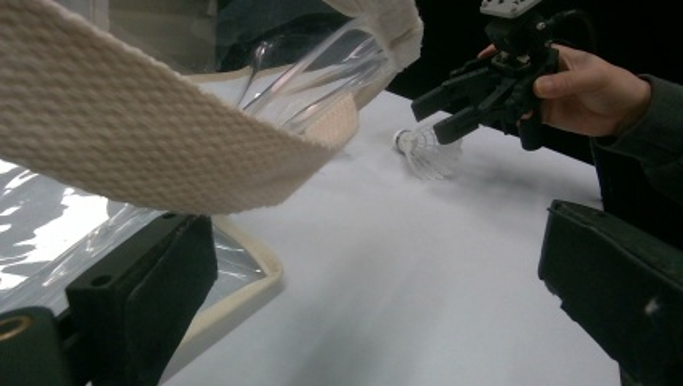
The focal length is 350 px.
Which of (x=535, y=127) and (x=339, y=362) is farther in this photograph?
(x=535, y=127)

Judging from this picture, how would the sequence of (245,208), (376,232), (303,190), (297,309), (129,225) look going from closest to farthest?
(245,208) < (297,309) < (129,225) < (376,232) < (303,190)

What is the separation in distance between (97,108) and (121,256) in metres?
0.027

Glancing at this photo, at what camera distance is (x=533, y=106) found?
13.62 inches

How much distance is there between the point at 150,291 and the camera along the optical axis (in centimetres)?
6.2

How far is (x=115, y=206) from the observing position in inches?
8.43

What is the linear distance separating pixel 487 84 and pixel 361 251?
0.742ft

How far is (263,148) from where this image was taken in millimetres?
68

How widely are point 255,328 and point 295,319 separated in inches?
0.81

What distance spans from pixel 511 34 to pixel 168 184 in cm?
33.4

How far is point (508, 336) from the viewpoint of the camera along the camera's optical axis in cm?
19.7

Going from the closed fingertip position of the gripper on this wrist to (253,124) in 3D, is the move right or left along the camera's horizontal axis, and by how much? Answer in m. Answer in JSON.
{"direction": "left", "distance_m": 0.027}

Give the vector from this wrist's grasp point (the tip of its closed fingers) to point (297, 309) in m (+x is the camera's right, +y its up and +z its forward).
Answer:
(-0.033, -0.055, 0.069)

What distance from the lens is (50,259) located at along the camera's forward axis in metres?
0.173

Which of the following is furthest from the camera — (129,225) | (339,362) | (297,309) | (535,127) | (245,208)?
(535,127)

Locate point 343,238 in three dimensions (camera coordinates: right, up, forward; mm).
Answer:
(3, -32, 243)

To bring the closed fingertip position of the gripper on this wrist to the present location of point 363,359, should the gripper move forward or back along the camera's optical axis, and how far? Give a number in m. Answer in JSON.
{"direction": "forward", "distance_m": 0.052}

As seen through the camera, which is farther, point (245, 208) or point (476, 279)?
point (476, 279)

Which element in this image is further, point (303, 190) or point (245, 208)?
point (303, 190)

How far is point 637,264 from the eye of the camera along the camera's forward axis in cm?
6.6

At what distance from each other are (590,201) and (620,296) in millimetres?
416

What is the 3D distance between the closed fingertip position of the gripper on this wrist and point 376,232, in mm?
148

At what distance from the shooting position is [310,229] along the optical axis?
0.244 metres

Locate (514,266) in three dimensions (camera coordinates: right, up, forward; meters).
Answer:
(0.130, -0.055, 0.259)

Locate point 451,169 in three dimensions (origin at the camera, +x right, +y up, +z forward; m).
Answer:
(0.121, 0.025, 0.379)

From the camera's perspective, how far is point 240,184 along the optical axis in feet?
0.235

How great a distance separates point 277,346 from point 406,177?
22.9cm
